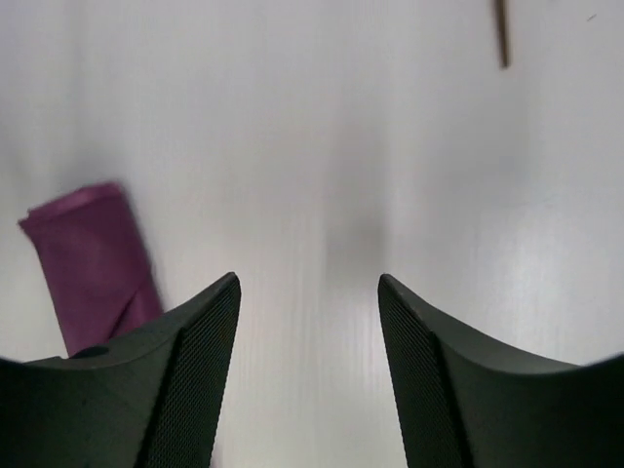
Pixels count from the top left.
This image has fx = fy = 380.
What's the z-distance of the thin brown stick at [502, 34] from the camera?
It's roughly 22.4 centimeters from the lens.

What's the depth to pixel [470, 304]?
23.8 centimeters from the camera.

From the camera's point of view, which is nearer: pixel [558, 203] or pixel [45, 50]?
Going with pixel [558, 203].

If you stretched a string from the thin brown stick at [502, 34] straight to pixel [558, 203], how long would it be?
I'd say 10.5 centimeters.

